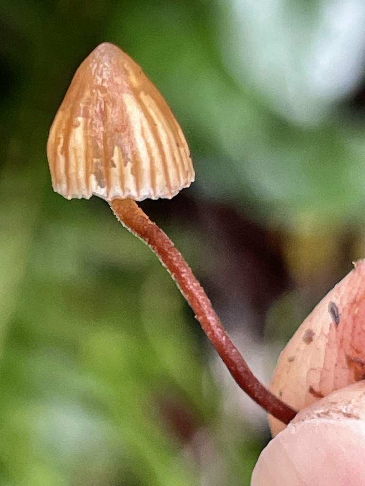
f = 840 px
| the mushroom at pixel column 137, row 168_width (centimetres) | 1.2 |
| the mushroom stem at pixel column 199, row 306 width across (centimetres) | 0.2 |
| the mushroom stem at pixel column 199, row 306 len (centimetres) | 2.8 |
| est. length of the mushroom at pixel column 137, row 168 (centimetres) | 3.8 |
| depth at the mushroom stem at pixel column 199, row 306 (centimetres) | 8.6 |
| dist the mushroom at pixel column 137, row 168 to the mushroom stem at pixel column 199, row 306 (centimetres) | 1.7 |
